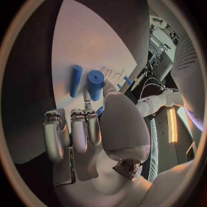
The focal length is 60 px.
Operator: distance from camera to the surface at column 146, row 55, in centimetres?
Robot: 28.4 cm
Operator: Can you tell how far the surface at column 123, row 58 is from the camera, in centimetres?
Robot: 14.5 cm
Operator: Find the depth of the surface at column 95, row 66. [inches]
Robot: 4.2 in
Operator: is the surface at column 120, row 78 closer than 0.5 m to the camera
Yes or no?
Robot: yes
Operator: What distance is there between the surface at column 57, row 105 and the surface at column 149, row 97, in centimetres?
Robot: 49.6 cm
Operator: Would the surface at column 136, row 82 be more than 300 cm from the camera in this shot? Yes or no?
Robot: no
